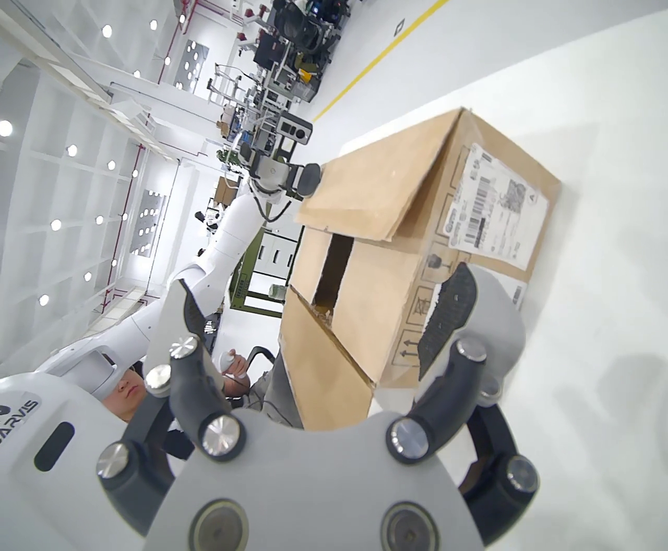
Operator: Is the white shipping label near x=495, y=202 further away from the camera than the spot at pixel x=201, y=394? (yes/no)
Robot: yes
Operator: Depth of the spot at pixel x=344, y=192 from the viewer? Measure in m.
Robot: Depth: 0.32 m.
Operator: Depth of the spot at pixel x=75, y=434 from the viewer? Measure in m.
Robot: Somewhere near 0.29 m.
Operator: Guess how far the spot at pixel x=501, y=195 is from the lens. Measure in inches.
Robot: About 8 in.
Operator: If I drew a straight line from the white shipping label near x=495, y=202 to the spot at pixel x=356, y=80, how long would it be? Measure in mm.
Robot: Roughly 3116 mm.
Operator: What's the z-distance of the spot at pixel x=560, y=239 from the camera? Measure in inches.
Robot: Close to 9 in.
